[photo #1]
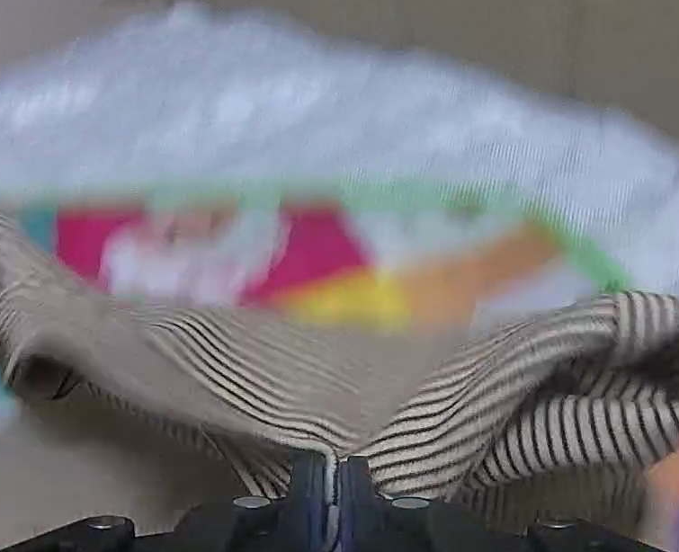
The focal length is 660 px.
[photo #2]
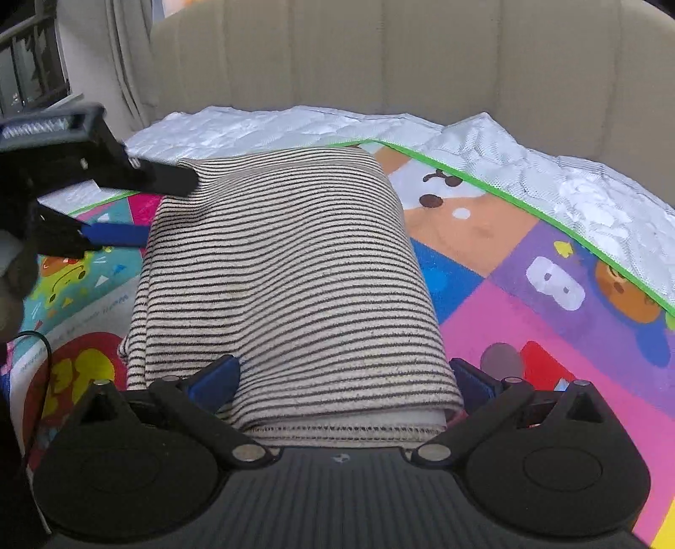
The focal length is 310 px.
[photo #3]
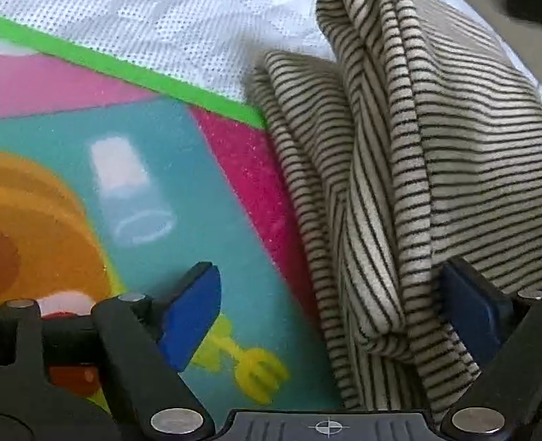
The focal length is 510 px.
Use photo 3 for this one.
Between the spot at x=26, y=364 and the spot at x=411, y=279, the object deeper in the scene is the spot at x=411, y=279.
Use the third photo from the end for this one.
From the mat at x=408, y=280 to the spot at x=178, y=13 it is 0.658 metres.
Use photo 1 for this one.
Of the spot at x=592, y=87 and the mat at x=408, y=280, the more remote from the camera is the spot at x=592, y=87.
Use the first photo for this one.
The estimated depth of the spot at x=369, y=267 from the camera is 0.364 metres.
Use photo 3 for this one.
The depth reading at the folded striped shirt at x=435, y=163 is 0.140 metres.
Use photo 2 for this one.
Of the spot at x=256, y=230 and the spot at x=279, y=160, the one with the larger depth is the spot at x=279, y=160.
